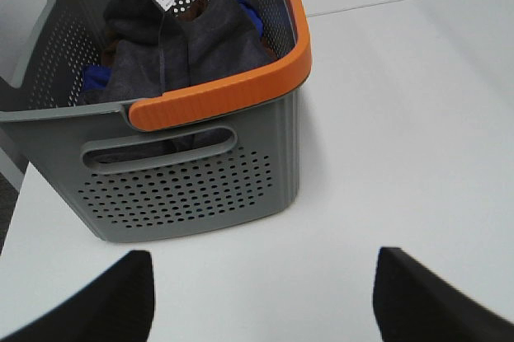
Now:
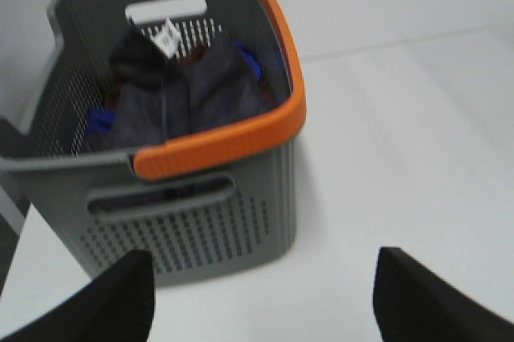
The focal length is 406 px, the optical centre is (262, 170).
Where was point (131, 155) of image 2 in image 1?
[126, 105]
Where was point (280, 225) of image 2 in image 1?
[282, 182]
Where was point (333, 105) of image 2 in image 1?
[338, 63]
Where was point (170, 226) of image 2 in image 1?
[170, 179]
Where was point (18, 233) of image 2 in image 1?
[17, 191]
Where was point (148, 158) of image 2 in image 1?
[145, 108]
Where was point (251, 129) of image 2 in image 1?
[252, 77]
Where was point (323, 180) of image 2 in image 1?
[327, 138]
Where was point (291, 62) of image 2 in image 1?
[295, 7]
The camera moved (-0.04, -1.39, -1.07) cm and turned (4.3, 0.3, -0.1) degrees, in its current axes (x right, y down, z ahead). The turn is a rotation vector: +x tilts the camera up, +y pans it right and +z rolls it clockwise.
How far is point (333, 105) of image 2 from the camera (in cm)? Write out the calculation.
Match in image 1: (338, 63)
Lens distortion: small
Without the rotation = (338, 63) rotated by (-4.3, -0.3, 0.1) degrees = (335, 95)
Shift in y = 95 − 105 = -10 px
Pixels from centre = 95 − 170 = -75 px
Depth = (focal length × move down − pixels from centre × move ahead) ÷ shift = (406 × (-1.39) − (-75) × (-1.07)) ÷ (-10) = (-564.34 − 80.25) ÷ (-10) = -644.59 ÷ (-10) = 64.5 cm
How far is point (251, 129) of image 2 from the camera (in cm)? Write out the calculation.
Match in image 1: (252, 77)
Lens distortion: small
Without the rotation = (252, 77) rotated by (-4.3, -0.3, 0.1) degrees = (250, 109)
Shift in y = 109 − 129 = -20 px
Pixels from centre = 109 − 170 = -61 px
Depth = (focal length × move down − pixels from centre × move ahead) ÷ shift = (406 × (-1.39) − (-61) × (-1.07)) ÷ (-20) = (-564.34 − 65.27) ÷ (-20) = -629.61 ÷ (-20) = 31.5 cm
